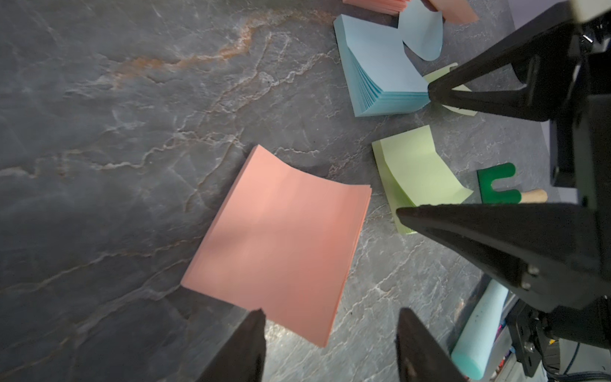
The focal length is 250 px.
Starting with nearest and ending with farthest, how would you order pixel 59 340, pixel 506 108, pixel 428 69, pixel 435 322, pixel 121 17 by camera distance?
1. pixel 59 340
2. pixel 121 17
3. pixel 506 108
4. pixel 435 322
5. pixel 428 69

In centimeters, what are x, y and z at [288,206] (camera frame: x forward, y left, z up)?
(14.7, 0.9, -0.8)

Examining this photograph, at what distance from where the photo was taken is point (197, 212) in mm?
134

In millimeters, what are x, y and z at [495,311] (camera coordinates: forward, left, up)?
(229, -184, -108)

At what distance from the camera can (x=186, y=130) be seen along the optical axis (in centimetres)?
13.6

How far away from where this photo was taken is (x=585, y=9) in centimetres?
5.5

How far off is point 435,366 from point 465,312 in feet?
0.735

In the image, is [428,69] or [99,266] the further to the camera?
[428,69]

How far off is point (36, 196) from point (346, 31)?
201mm

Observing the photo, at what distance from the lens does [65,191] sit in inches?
4.36

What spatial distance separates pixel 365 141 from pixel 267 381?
0.163 m

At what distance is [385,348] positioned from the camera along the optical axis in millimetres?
182

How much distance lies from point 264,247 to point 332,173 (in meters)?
0.070

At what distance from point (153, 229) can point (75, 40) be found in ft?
0.284

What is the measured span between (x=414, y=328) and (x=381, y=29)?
22.4 cm

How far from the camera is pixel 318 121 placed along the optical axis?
180mm

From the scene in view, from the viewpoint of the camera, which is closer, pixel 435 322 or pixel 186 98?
pixel 186 98

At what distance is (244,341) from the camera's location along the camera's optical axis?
0.080 m

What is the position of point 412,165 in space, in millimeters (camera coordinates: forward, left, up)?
(204, -91, 20)

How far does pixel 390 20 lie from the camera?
0.240 metres

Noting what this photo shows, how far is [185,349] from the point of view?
0.405 feet

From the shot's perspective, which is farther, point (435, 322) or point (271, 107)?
point (435, 322)

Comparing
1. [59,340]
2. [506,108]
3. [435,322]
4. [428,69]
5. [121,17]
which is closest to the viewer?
[59,340]
